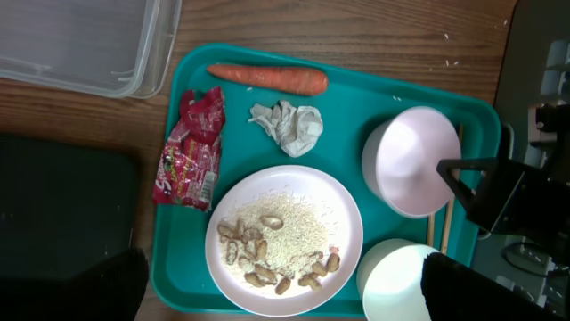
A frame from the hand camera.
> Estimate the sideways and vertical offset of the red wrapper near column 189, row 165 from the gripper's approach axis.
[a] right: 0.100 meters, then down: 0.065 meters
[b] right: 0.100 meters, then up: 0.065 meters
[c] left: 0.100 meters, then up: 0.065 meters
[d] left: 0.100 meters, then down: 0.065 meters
[d] left: 0.100 meters, then down: 0.065 meters
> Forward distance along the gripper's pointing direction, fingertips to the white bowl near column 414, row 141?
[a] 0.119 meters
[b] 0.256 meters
[b] 0.256 meters
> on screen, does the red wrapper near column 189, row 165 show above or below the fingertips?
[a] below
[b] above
[b] above
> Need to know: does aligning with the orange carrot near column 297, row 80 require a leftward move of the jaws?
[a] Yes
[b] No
[b] No
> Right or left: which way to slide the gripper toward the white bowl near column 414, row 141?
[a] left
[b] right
[b] right
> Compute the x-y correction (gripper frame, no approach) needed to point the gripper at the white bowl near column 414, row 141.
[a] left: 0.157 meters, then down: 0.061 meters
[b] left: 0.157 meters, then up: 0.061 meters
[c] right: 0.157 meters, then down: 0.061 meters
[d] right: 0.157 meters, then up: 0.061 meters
[c] right: 0.157 meters, then down: 0.061 meters
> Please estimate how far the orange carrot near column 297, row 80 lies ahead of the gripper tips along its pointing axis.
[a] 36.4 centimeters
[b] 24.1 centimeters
[b] 24.1 centimeters
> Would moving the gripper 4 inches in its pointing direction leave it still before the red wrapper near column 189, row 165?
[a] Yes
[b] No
[a] Yes
